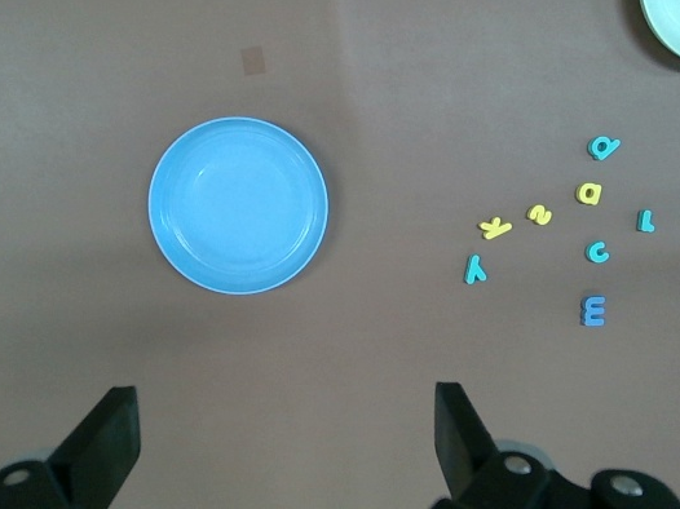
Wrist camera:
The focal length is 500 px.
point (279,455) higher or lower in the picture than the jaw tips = lower
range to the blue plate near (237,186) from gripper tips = 0.422 m
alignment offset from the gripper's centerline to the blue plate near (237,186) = left: 0.085 m; up: 0.047 m
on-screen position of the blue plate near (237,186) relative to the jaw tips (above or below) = above
